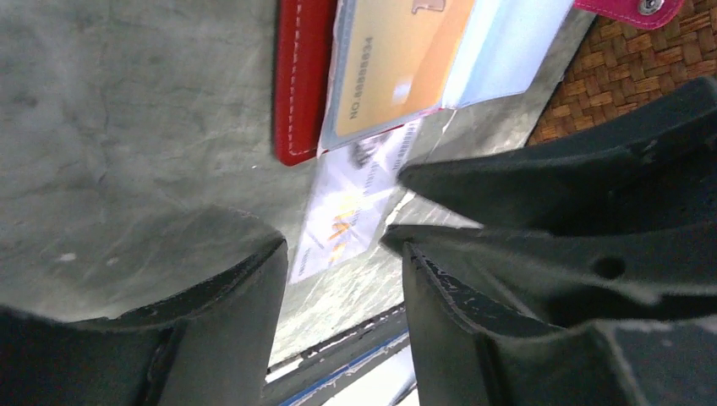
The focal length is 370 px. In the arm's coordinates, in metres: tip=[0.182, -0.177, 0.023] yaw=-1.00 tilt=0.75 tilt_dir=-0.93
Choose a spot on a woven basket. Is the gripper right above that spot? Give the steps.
Woven basket: at (631, 65)
Going straight down, the gripper lands at: (315, 223)
Gap right in the image ≈ 0.209 m
Gap up in the image ≈ 0.018 m
Image right, in the arm's axes = (cos(yaw), sin(yaw)) = (cos(-1.00), sin(-1.00)) = (0.540, -0.841)
Image up, in the arm's axes = (-sin(yaw), cos(yaw)) = (0.841, 0.540)
Move = gap right × image right + gap up × image up = 0.209 × (0.540, -0.841) + 0.018 × (0.841, 0.540) = (0.128, -0.166) m
New position = tip + move = (0.182, -0.177) + (0.128, -0.166) = (0.310, -0.343) m
Length of the move = √(0.128² + (-0.166)²) = 0.210 m
Lined up (within 0.02 m)? 0.210 ≥ 0.02, so no
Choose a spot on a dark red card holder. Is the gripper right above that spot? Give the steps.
Dark red card holder: at (307, 16)
Going straight down, the gripper lands at: (315, 223)
Gap right in the image ≈ -0.001 m
Gap up in the image ≈ 0.089 m
Image right, in the arm's axes = (cos(yaw), sin(yaw)) = (cos(-1.00), sin(-1.00)) = (0.540, -0.841)
Image up, in the arm's axes = (-sin(yaw), cos(yaw)) = (0.841, 0.540)
Move = gap right × image right + gap up × image up = -0.001 × (0.540, -0.841) + 0.089 × (0.841, 0.540) = (0.074, 0.049) m
New position = tip + move = (0.182, -0.177) + (0.074, 0.049) = (0.256, -0.128) m
Length of the move = √(0.074² + 0.049²) = 0.089 m
Lined up (within 0.02 m)? 0.089 ≥ 0.02, so no
